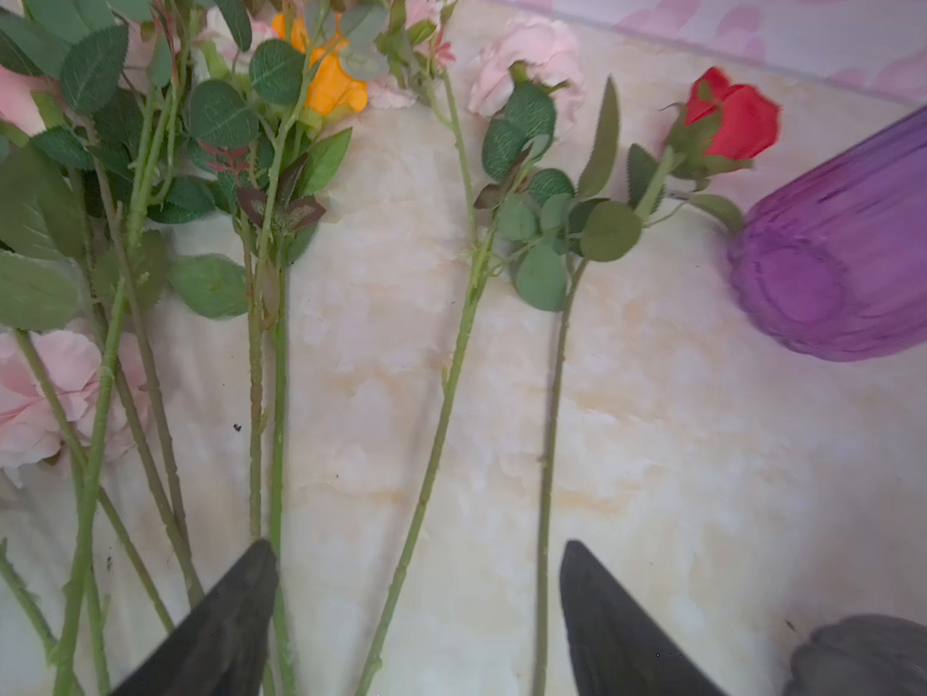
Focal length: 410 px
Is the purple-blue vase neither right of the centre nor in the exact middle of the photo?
No.
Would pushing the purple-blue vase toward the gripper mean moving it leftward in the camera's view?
Yes.
